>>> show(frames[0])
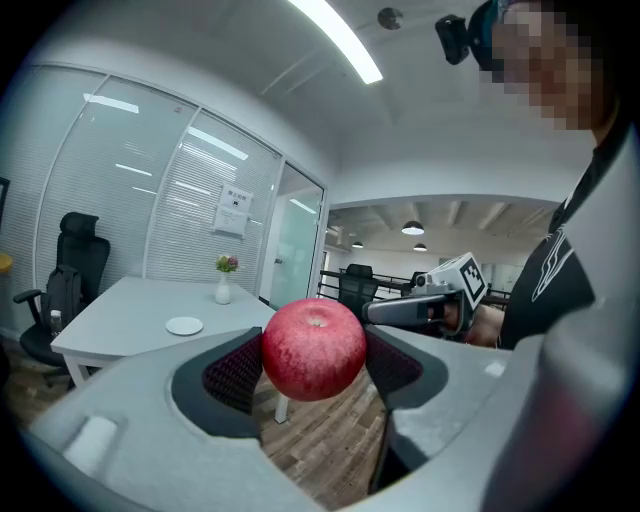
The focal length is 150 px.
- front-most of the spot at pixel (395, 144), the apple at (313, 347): the apple at (313, 347)
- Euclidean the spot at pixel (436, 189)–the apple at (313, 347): 2.3 m
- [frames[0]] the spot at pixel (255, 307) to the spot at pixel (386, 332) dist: 1.0 m
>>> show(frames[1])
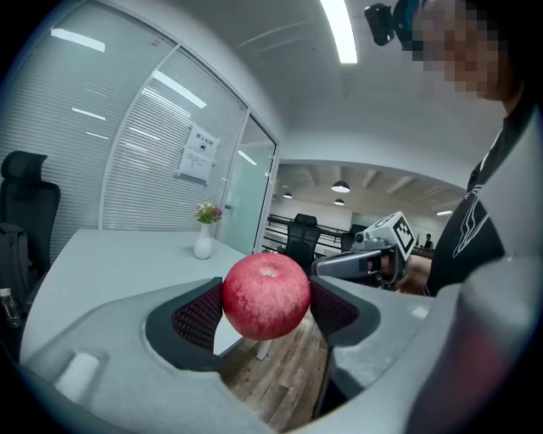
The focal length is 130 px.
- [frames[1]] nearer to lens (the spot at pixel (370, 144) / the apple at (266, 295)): the apple at (266, 295)
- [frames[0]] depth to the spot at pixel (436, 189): 1.6 m
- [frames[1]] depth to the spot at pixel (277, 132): 2.1 m
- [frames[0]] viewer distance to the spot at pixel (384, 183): 2.0 m
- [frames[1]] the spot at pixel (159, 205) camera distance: 0.9 m
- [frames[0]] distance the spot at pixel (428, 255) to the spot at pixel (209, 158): 5.5 m
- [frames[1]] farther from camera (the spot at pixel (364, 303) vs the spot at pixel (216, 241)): the spot at pixel (216, 241)
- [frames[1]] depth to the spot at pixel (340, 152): 1.9 m
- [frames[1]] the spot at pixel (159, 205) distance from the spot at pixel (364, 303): 1.3 m
